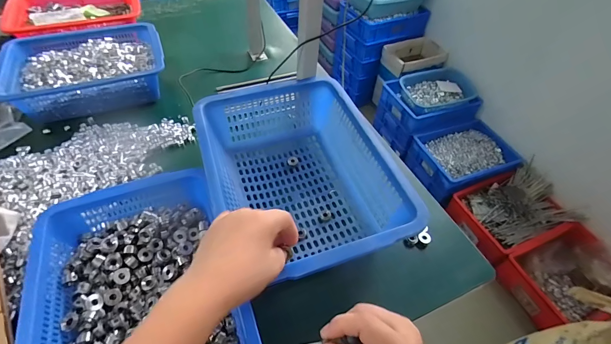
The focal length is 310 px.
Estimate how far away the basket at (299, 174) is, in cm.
52.8
